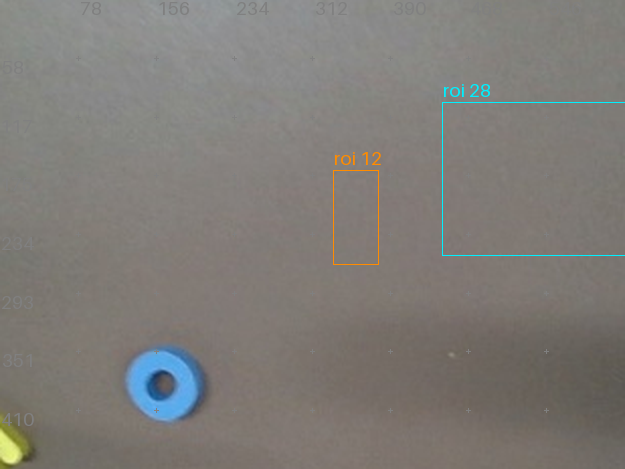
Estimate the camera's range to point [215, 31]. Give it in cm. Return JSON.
{"estimate_cm": 26.2}
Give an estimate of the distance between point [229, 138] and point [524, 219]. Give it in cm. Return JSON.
{"estimate_cm": 10.0}
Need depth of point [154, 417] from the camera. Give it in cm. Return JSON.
{"estimate_cm": 27.7}
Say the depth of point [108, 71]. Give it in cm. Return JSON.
{"estimate_cm": 26.9}
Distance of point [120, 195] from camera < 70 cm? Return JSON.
{"estimate": true}
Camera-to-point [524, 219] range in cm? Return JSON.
{"estimate_cm": 25.1}
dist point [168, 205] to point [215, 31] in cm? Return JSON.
{"estimate_cm": 5.9}
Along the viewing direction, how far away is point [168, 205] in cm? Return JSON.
{"estimate_cm": 27.0}
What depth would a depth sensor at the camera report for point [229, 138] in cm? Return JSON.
{"estimate_cm": 26.5}
